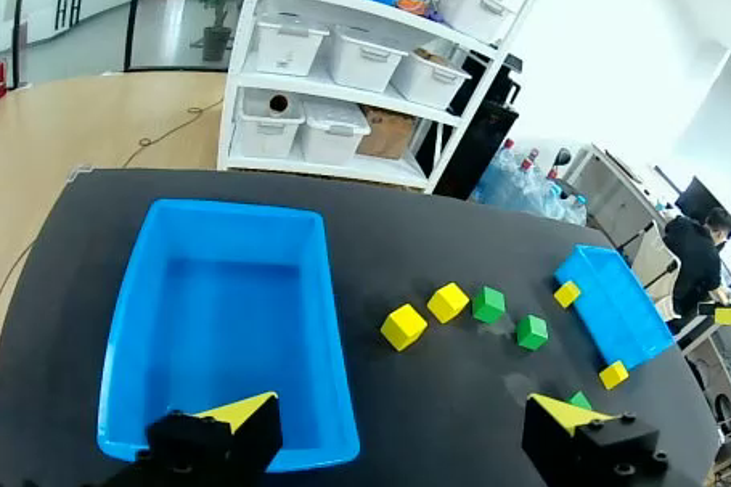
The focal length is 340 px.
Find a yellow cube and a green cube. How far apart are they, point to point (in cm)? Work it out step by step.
Yellow cube: pixel (405, 325), depth ≈ 32.9 cm
Green cube: pixel (530, 328), depth ≈ 40.1 cm
Gap in the image plane ≈ 16.0 cm
Depth gap = 40.1 - 32.9 = 7.2 cm
Straight-line distance = √(gap in the image plane² + depth gap²) = √(16.0² + 7.2²) = 17.5 cm
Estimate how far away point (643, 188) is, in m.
2.096
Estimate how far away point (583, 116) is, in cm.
213.1
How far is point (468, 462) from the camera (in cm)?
28.1
